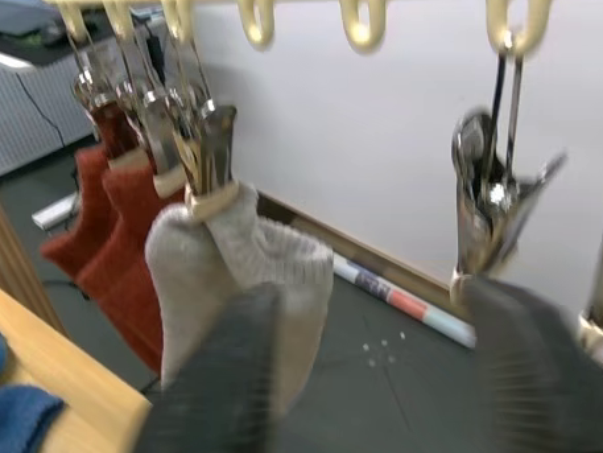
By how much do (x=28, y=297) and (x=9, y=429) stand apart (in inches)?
10.65

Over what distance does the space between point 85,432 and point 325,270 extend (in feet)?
0.679

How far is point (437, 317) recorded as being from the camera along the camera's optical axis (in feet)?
3.860

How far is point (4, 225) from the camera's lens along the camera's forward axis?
1.756 ft

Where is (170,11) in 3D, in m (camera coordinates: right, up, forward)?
(-0.051, 0.084, 0.204)

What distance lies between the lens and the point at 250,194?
0.798 ft

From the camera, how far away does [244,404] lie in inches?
2.66

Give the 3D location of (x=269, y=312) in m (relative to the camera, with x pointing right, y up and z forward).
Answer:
(-0.005, -0.014, 0.086)

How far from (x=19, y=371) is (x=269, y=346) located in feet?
1.198

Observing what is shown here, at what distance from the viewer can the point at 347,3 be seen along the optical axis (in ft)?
0.503

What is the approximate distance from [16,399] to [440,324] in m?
0.975

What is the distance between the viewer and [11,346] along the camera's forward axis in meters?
0.393

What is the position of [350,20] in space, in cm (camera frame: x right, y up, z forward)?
(1.5, 6.2, 15.7)

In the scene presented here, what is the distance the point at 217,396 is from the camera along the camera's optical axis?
0.069 m

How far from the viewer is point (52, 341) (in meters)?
0.399

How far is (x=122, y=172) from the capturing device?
26.4cm
